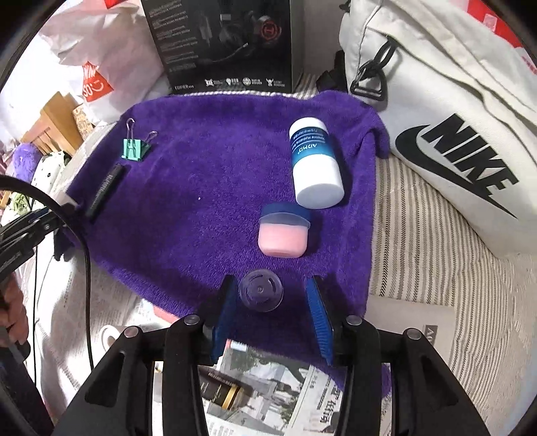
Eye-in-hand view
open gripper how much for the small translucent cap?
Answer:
2.7 centimeters.
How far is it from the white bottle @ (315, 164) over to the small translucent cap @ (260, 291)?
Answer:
9.2 centimeters.
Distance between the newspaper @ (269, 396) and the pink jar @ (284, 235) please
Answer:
11.7 centimeters.
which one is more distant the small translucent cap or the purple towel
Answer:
The purple towel.
